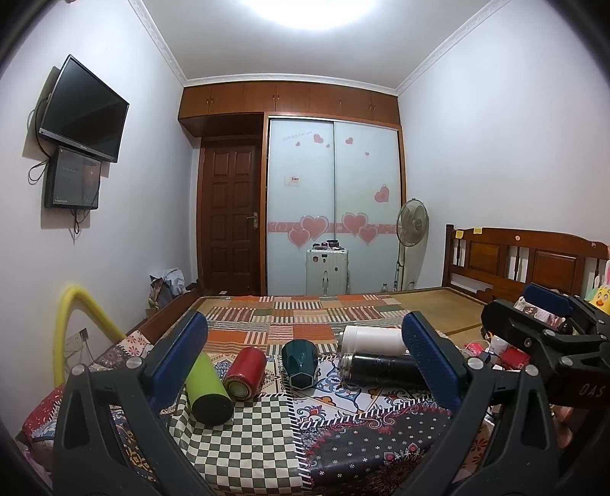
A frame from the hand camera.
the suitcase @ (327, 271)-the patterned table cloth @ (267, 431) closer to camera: the patterned table cloth
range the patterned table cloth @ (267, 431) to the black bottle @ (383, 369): 221 millimetres
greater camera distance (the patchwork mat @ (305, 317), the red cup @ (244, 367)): the patchwork mat
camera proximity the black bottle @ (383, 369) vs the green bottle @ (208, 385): the green bottle
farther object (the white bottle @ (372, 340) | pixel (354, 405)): the white bottle @ (372, 340)
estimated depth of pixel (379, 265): 2462 millimetres
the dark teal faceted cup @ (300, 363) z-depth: 380 millimetres
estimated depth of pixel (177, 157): 2247 millimetres
